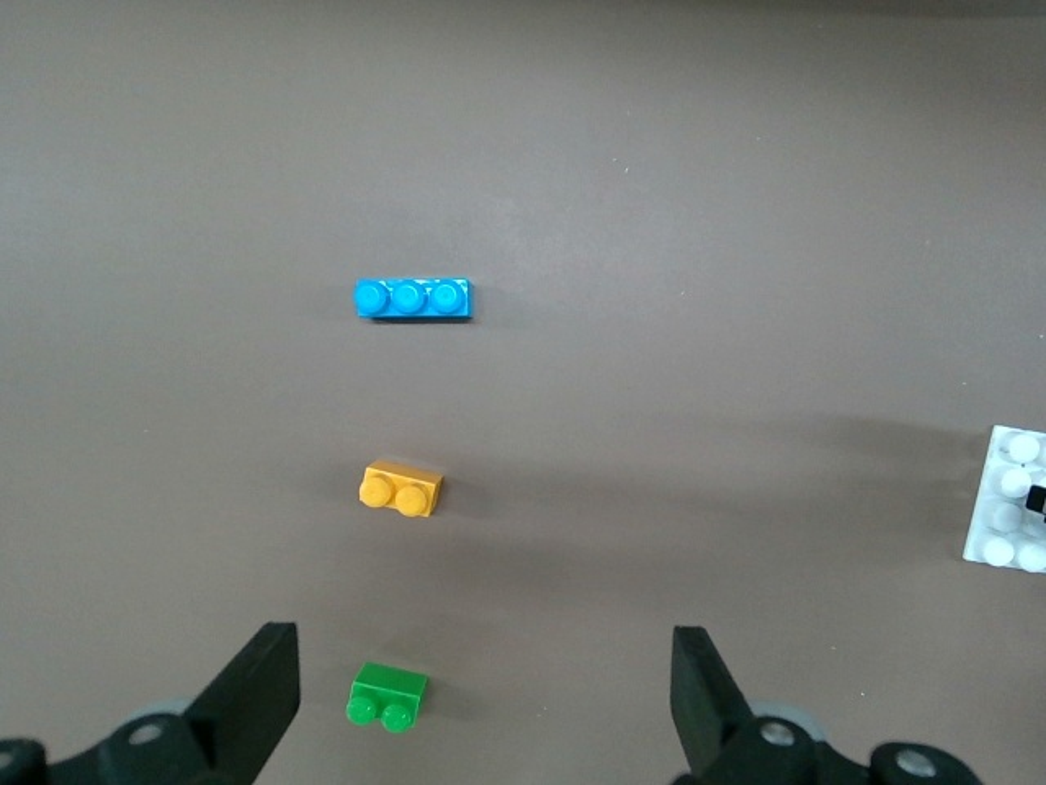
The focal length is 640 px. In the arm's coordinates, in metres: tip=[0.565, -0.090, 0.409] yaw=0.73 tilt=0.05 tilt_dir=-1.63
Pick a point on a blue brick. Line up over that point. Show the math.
Blue brick: at (383, 298)
Going straight down, the gripper lands at: (532, 411)
Error right in the picture: about -0.120 m
Error up in the picture: about 0.105 m
Picture right, in the arm's axes = (cos(yaw), sin(yaw)) = (cos(0.73), sin(0.73)) = (0.745, 0.667)
Picture up, in the arm's axes = (-sin(yaw), cos(yaw)) = (-0.667, 0.745)
Move = error right * picture right + error up * picture up = -0.120 * (0.745, 0.667) + 0.105 * (-0.667, 0.745) = (-0.159, -0.002) m
New position = tip + move = (0.565, -0.090) + (-0.159, -0.002) = (0.406, -0.092) m
Length of the move = sqrt((-0.159)^2 + (-0.002)^2) = 0.159 m
Lined up before moving (within 0.02 m)? 0.159 >= 0.02, so no
